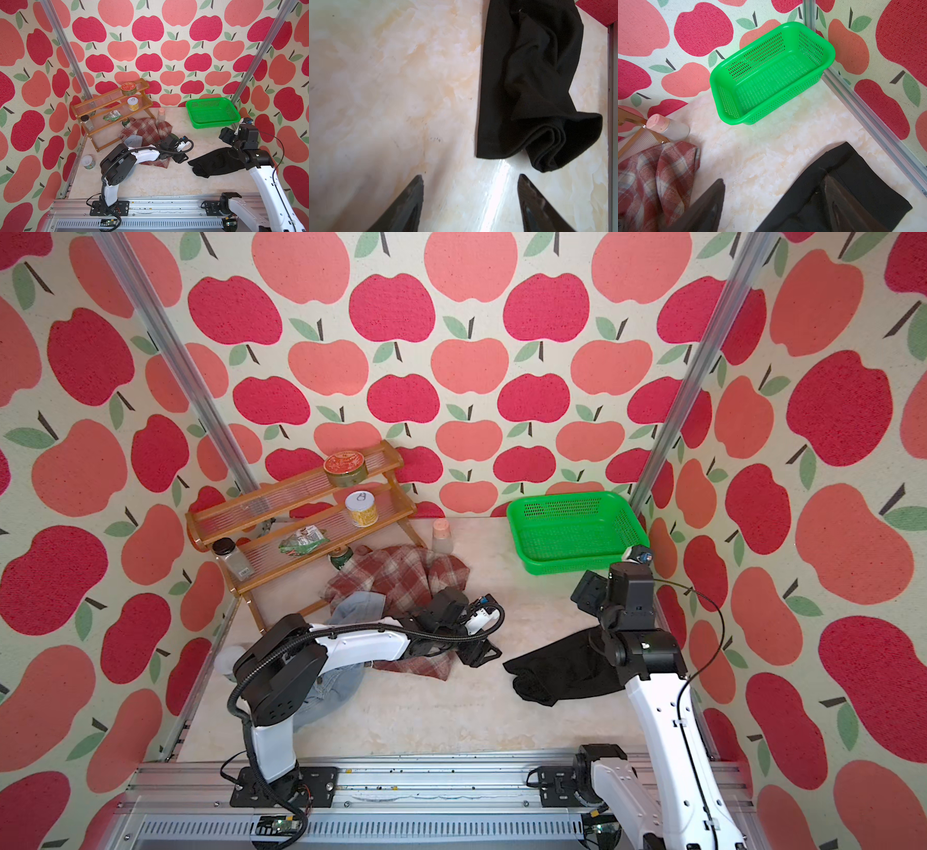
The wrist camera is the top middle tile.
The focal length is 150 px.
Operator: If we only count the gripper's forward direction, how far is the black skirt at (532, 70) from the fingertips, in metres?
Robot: Still 0.135 metres.
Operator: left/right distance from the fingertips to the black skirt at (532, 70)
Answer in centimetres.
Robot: Roughly 8.4 centimetres right.
